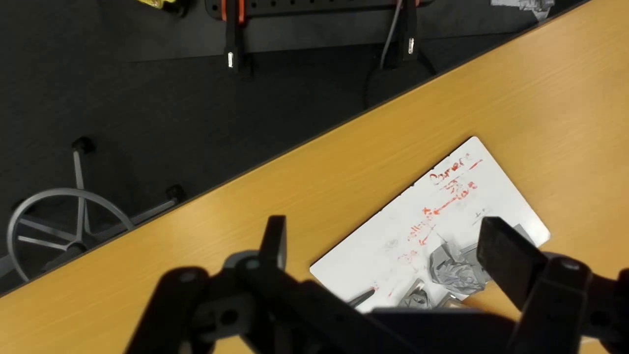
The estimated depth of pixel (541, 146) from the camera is 48.8 cm.
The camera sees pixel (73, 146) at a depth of 142.4 cm.
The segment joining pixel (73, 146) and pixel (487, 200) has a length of 151.7 cm.
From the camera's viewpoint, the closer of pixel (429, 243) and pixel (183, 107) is pixel (429, 243).
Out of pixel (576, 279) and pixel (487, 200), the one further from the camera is pixel (487, 200).
